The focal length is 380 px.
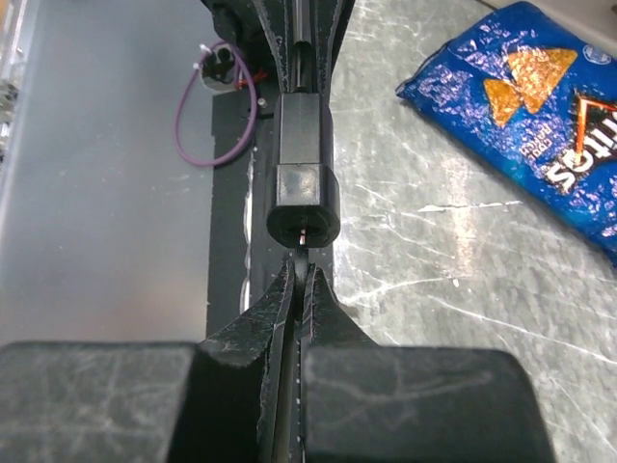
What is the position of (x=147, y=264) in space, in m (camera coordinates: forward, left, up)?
(0.496, 0.222, -0.046)

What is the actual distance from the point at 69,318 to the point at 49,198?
19.5cm

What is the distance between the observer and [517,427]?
0.096 ft

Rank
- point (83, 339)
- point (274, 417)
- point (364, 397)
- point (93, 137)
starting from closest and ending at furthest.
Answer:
point (364, 397)
point (274, 417)
point (83, 339)
point (93, 137)

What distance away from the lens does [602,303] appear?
36.6cm

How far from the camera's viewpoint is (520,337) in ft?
1.232

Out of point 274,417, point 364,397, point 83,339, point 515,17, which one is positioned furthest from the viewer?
point 83,339

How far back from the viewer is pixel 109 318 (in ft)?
1.606

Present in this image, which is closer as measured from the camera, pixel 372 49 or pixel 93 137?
pixel 372 49

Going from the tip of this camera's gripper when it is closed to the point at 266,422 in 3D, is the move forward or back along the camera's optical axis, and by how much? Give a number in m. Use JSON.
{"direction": "back", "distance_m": 0.089}

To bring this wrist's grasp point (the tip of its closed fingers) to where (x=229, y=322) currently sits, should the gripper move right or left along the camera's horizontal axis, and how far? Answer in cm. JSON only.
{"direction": "left", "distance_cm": 9.6}

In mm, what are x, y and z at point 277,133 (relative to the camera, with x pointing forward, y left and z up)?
(142, 14, 36)

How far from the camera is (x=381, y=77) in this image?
49.1 cm

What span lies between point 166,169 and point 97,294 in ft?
0.631

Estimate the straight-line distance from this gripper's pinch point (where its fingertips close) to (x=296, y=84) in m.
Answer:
0.079

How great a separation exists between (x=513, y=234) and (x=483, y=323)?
0.100 meters

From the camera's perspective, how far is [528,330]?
0.375m

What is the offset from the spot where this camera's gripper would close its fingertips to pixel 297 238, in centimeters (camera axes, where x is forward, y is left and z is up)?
(0.1, 0.2, 1.5)

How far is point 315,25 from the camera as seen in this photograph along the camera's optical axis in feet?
0.514

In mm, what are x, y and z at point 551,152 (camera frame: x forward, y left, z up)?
(380, -240, 78)

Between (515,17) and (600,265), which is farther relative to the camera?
(515,17)

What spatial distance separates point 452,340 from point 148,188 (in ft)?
1.426

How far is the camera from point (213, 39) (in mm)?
574

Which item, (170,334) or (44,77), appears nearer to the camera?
(170,334)

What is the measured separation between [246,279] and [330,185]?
0.342 meters

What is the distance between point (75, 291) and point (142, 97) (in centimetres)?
30.1

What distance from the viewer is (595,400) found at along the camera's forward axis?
1.140ft
